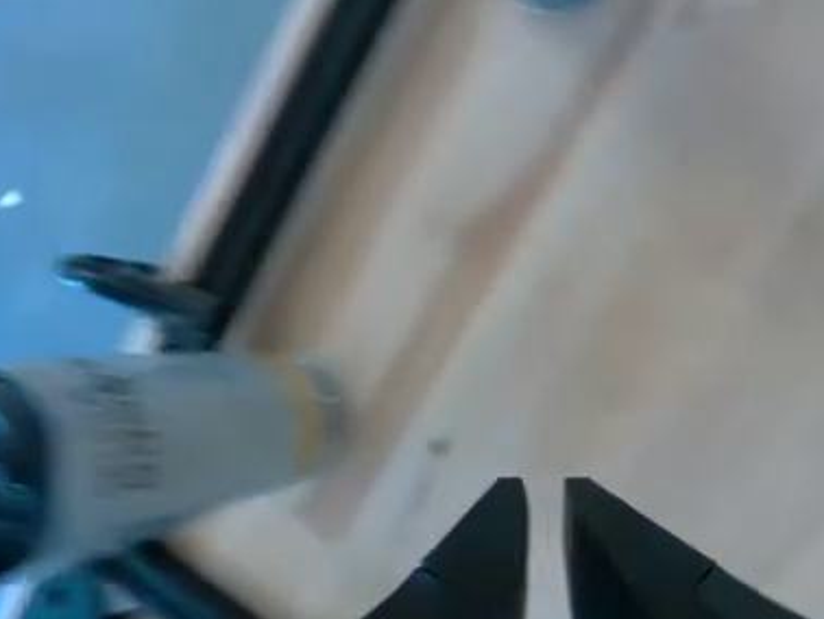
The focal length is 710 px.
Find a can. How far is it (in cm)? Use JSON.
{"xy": [59, 456], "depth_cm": 17.9}
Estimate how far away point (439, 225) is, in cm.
29.7
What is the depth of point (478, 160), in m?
0.291
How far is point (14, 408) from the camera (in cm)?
18.1
